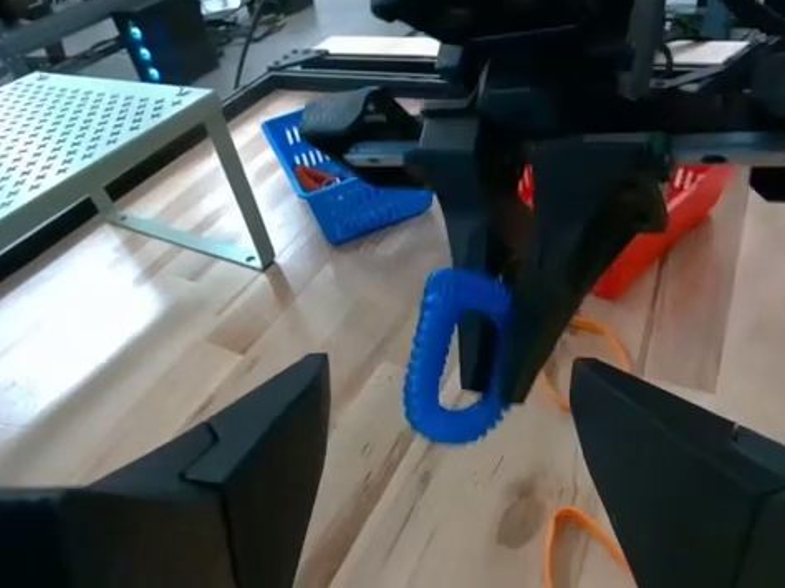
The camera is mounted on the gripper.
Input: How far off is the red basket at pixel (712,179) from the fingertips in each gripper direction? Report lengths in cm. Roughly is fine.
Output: right 19 centimeters, up 1 centimeter and forward 25 centimeters
